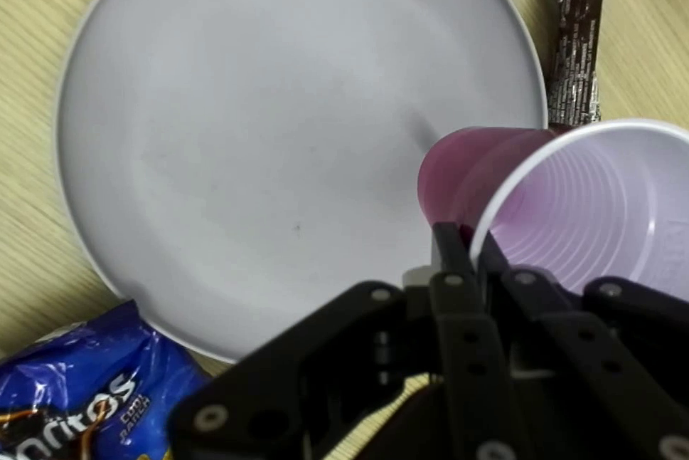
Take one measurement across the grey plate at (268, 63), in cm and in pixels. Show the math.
True size ≈ 25.9 cm
Edges: (69, 213), (508, 3)
Apparent size = √((508 − 69)² + (213 − 3)²) = 487 px
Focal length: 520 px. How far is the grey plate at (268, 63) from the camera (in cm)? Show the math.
Depth = focal length × true size ÷ apparent size = 520 × 25.9 ÷ 487 = 27.7 cm
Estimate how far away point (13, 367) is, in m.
0.251
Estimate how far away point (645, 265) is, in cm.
19.4
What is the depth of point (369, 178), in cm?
30.8
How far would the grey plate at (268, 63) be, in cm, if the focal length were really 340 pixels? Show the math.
Depth = focal length × true size ÷ apparent size = 340 × 25.9 ÷ 487 = 18.1 cm
